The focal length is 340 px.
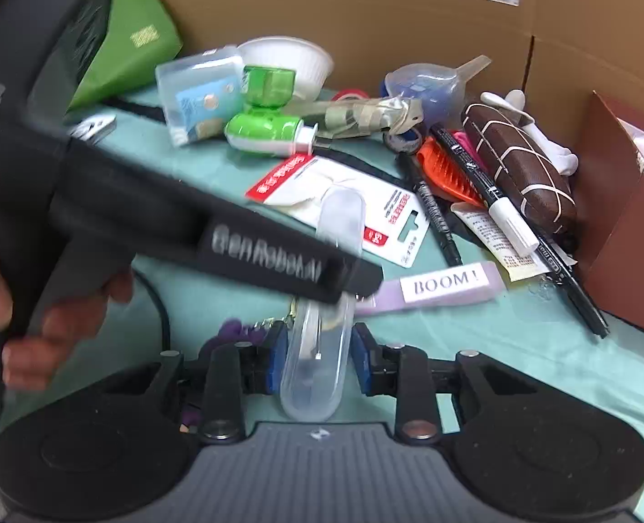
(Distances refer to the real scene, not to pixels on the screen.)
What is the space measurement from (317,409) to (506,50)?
0.351m

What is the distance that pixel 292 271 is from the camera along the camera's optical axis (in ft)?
0.316

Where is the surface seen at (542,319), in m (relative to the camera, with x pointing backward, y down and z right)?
(-0.177, 0.037, 0.137)

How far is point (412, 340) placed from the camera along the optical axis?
0.561ft

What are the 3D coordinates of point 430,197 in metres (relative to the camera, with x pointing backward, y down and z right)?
(-0.243, -0.048, 0.081)

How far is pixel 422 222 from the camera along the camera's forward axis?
23.5 centimetres

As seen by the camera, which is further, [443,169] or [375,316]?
[443,169]

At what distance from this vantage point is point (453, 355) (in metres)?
0.164

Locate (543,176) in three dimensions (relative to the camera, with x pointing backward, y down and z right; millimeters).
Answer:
(-196, -59, 156)

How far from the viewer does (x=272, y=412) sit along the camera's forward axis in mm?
131

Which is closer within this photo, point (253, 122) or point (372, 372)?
point (372, 372)

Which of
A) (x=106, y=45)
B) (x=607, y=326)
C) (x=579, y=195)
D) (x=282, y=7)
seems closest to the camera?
(x=607, y=326)

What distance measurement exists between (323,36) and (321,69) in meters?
0.078

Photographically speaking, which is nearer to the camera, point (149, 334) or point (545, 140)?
point (149, 334)

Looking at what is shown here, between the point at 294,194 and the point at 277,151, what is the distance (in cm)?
5.7

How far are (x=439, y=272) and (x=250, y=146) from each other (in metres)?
0.183

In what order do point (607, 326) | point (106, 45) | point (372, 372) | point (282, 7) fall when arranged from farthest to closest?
point (106, 45) → point (282, 7) → point (607, 326) → point (372, 372)

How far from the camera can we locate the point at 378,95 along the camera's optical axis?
14.53 inches

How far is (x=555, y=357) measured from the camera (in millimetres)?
158

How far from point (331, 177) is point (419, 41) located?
0.199m

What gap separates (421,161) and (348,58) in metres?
0.186

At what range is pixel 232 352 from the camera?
0.090 metres

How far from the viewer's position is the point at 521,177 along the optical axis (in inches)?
7.86
